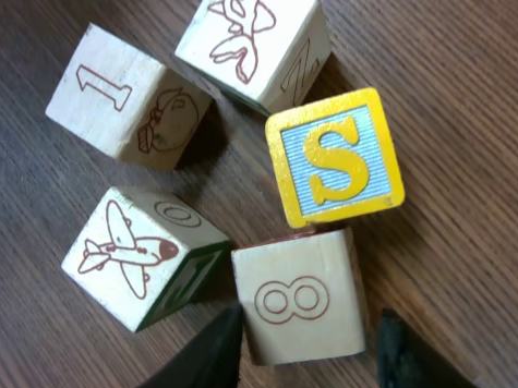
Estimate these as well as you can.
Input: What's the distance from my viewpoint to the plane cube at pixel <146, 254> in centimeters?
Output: 9.6 centimetres
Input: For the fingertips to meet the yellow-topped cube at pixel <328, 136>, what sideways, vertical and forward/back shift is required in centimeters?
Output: Right: 0.5 centimetres, then up: 4.8 centimetres, then forward: 1.4 centimetres
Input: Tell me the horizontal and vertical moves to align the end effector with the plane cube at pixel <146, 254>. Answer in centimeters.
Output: Left: 4.4 centimetres, then up: 1.6 centimetres
